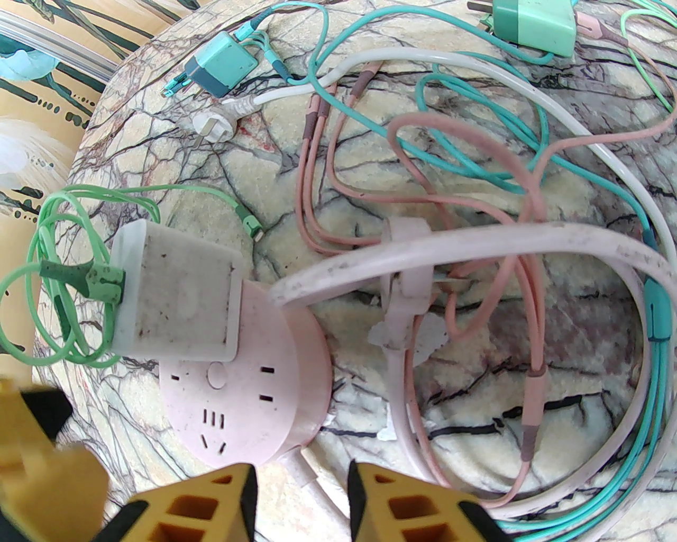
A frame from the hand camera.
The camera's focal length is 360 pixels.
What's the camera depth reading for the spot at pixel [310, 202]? That's 19.0 cm.
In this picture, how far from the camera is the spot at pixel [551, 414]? About 10.6 cm.
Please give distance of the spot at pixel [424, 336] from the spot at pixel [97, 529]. Close to 14.1 cm.
